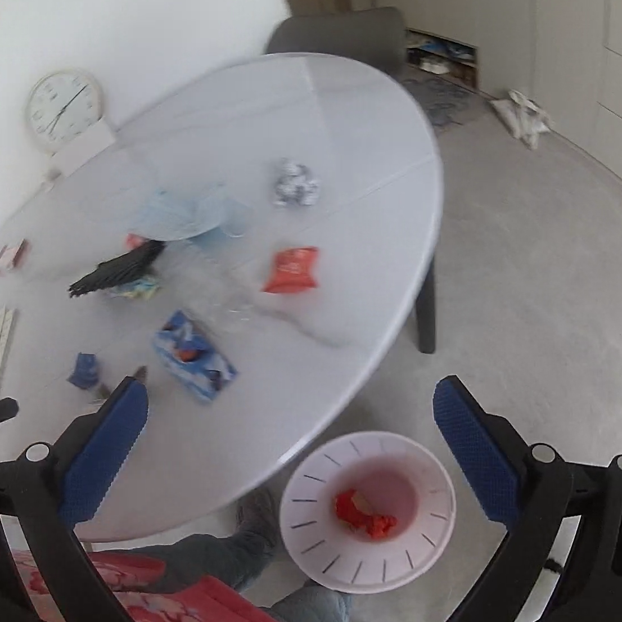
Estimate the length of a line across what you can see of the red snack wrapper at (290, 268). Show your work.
Real span ≈ 4.6 cm
Edge pixels: (290, 249), (290, 293)
Apparent span = 293 − 249 = 44 px
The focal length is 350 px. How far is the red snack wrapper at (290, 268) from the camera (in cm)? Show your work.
Distance = focal length × real span / apparent span = 350 × 4.6 / 44 = 36.6 cm
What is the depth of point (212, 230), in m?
0.469
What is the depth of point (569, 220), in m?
1.082
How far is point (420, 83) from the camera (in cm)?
193.2
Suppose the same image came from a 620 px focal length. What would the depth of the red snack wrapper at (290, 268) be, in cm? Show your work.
Distance = focal length × real span / apparent span = 620 × 4.6 / 44 = 64.8 cm
